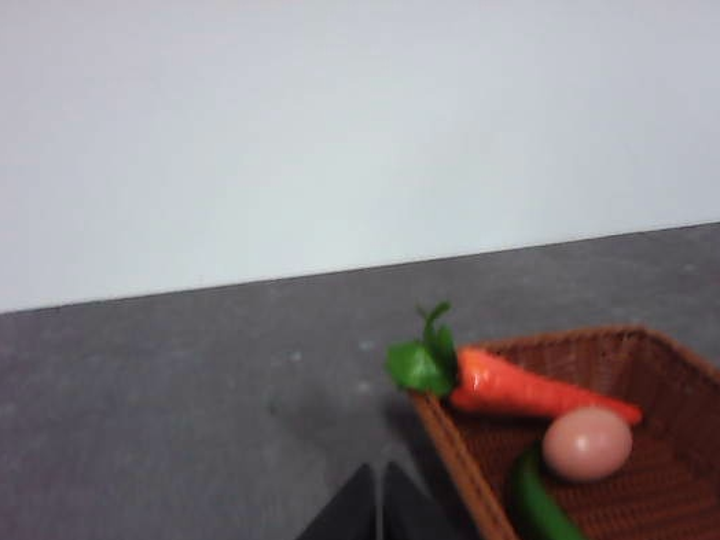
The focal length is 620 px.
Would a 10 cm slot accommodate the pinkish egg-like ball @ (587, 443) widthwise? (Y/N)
Y
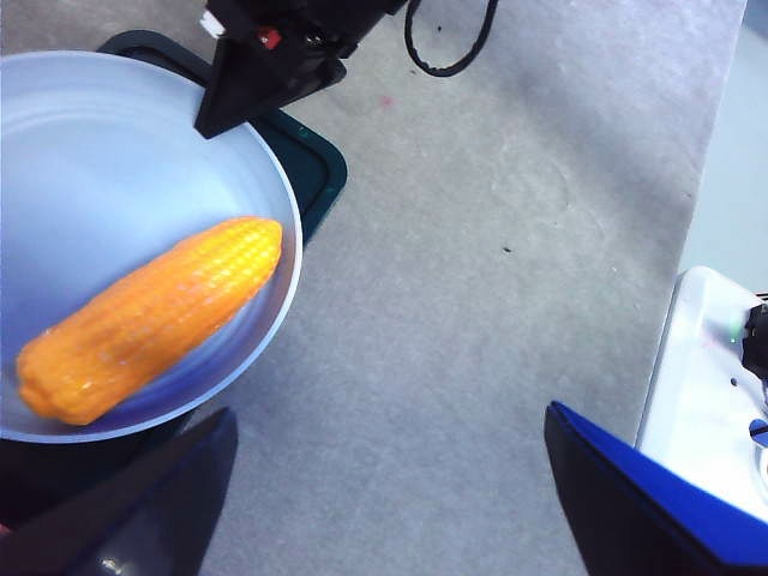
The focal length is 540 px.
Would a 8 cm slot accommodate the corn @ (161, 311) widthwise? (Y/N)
Y
